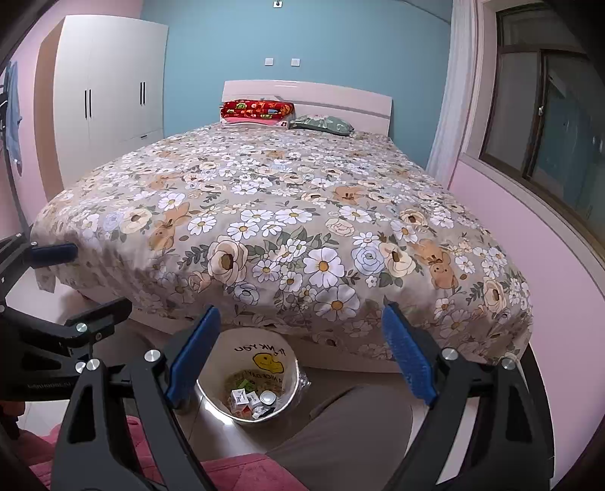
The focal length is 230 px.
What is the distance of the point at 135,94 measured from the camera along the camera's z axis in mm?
1583

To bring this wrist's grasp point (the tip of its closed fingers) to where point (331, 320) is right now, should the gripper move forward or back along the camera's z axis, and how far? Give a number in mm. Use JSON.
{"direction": "forward", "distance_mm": 290}

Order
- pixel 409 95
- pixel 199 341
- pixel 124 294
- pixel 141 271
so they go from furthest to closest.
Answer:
pixel 409 95
pixel 124 294
pixel 141 271
pixel 199 341

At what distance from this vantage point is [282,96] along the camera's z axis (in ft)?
6.510

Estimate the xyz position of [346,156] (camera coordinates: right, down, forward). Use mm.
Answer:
(241, -477, 1135)

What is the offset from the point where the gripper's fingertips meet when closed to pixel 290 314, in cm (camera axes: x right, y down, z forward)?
(-1.9, 9.0, 29.5)

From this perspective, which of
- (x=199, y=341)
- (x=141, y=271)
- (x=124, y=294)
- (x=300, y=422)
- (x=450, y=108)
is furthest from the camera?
(x=450, y=108)

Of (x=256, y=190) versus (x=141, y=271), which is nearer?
(x=141, y=271)

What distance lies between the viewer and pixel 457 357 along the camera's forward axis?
71 mm

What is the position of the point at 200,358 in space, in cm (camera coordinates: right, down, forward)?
(-4.5, 5.0, 8.9)

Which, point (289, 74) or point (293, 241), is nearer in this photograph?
point (293, 241)

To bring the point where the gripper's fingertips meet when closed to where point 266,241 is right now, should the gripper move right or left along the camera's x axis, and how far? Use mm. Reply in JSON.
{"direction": "left", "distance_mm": 65}

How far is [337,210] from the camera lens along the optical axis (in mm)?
550

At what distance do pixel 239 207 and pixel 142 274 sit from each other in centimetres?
27.4

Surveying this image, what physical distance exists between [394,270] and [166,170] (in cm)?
85.3

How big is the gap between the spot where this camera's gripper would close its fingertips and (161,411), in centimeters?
9.3

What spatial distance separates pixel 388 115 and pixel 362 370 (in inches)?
88.90

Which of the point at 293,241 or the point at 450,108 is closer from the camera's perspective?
the point at 293,241

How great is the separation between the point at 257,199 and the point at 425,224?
0.462 meters

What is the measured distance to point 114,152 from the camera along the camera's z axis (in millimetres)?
1616

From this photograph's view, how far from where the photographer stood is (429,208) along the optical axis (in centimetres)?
67.2

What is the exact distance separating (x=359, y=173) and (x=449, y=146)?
1.480m

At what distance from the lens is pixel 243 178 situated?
702mm

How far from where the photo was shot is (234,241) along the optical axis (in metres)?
0.428

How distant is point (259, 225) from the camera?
1.518 feet

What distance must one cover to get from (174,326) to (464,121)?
2.443 m

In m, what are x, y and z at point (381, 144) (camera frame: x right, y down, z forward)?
(0.673, -0.855, 1.708)
